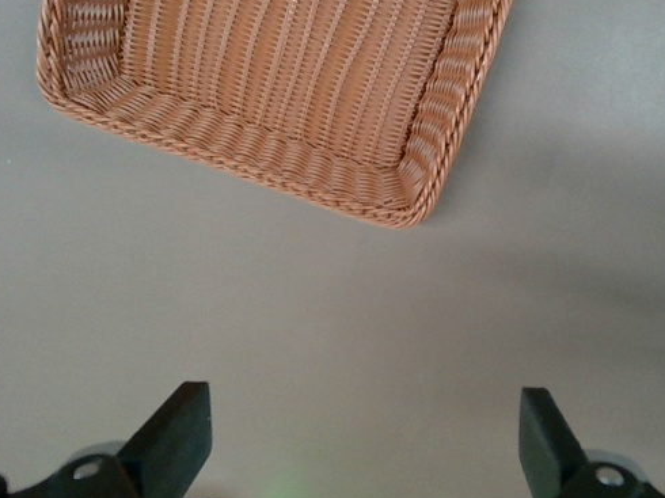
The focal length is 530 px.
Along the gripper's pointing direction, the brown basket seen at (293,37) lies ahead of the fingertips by 32 centimeters.
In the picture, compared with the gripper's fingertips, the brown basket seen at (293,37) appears higher.
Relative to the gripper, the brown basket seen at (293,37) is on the left.
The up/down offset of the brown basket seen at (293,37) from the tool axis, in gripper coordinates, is 19 centimeters up.
